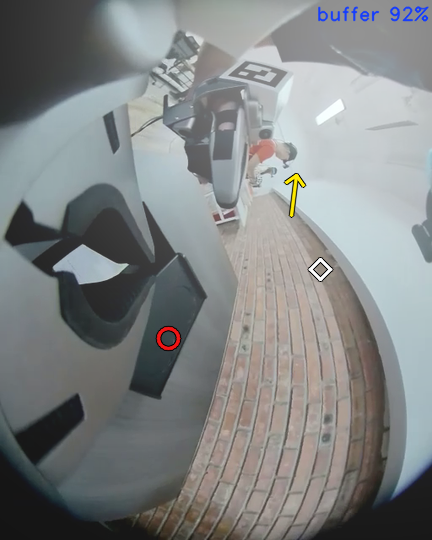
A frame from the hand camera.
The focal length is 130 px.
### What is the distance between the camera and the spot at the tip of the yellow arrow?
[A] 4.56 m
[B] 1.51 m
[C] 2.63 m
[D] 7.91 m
C

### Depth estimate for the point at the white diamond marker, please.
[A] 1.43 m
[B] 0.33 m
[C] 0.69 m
C

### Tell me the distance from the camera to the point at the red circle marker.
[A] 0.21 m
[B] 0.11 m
A

